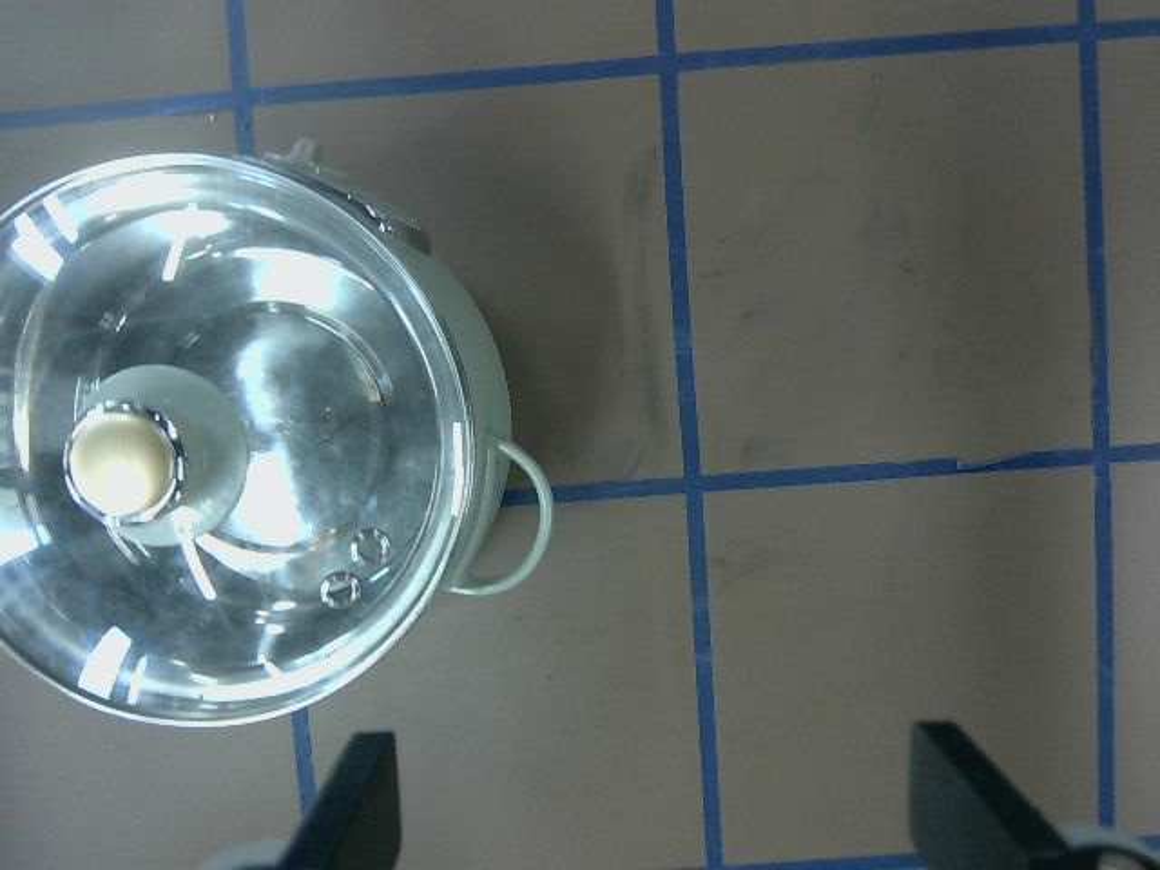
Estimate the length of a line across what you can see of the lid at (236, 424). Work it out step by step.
Actual span ≈ 23.4 cm
Opposite edges: (236, 160), (236, 720)
Span in pixels = 720 - 160 = 560 px
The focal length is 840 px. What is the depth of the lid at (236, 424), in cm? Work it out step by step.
Depth = focal length · actual span / span in pixels = 840 · 23.4 / 560 = 35.1 cm
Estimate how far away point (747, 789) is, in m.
0.503
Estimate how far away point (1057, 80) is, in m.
0.467
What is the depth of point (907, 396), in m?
0.483
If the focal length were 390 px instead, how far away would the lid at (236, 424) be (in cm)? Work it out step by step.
Depth = focal length · actual span / span in pixels = 390 · 23.4 / 560 = 16.3 cm
